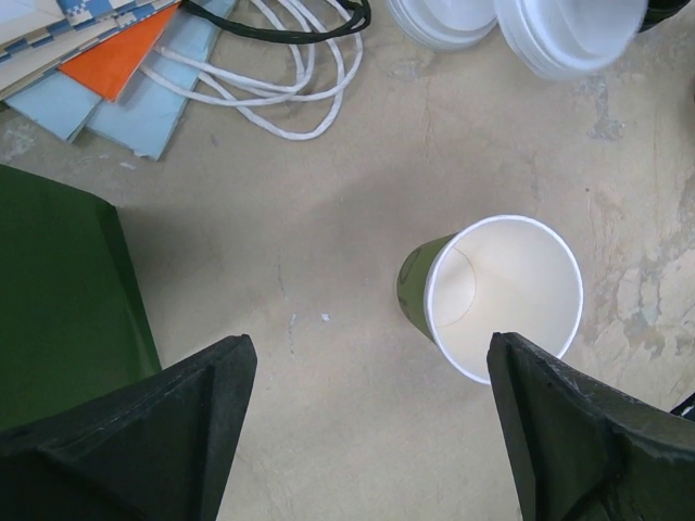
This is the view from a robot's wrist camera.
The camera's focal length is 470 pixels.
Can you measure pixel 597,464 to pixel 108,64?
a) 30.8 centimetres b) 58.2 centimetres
a
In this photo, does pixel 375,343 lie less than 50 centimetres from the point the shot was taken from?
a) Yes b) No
a
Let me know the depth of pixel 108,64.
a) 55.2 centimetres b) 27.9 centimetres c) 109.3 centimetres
b
